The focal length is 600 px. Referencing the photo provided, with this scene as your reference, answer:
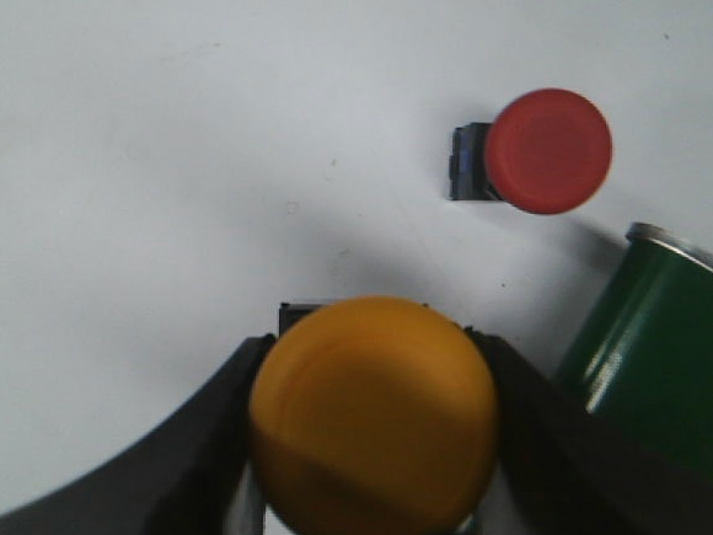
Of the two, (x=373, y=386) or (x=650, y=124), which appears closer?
(x=373, y=386)

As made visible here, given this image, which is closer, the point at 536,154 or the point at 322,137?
the point at 536,154

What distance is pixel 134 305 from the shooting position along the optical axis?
0.828ft

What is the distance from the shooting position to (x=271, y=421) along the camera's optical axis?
9.7 cm

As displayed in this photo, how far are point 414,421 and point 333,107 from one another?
178 millimetres

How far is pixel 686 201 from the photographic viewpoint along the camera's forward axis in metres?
0.255

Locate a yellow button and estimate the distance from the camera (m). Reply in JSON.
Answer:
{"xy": [374, 423], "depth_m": 0.095}

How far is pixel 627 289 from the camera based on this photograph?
0.629 feet

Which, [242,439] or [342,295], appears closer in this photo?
[242,439]

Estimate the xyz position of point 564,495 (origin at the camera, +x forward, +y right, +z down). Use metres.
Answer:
(0.077, 0.026, 0.028)

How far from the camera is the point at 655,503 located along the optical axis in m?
0.065

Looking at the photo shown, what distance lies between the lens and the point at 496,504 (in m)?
0.103

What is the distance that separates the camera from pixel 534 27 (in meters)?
0.248

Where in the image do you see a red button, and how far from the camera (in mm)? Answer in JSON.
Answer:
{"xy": [545, 151], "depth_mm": 177}

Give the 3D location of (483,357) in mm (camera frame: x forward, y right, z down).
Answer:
(112, 24, 17)

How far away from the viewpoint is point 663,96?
0.825ft

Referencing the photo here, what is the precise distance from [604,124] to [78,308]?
0.690ft

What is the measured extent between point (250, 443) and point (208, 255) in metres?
0.162

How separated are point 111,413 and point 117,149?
0.357 ft
